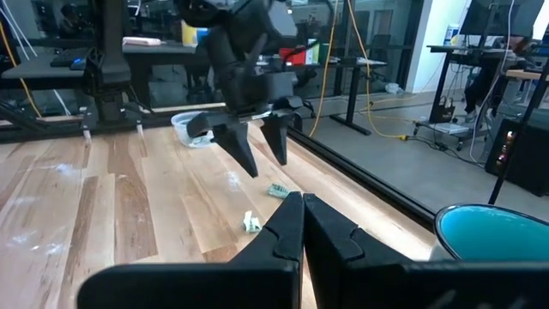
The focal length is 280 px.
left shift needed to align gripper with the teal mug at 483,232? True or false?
False
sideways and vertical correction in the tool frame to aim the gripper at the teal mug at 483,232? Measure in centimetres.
Right by 16.1 cm, down by 8.7 cm
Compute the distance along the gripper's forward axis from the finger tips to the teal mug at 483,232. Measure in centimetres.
9.9 cm
